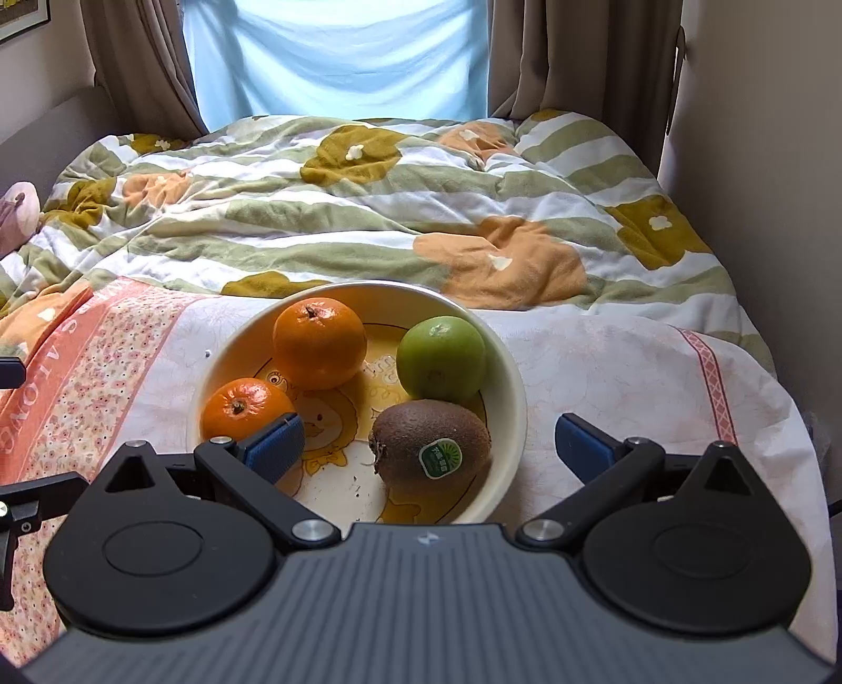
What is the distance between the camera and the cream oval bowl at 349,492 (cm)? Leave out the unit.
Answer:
20.2
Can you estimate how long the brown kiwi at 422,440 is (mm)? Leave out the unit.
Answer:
59
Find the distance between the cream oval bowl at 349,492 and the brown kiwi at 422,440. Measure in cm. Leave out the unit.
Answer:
6.1
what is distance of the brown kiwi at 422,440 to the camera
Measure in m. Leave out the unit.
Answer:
0.179
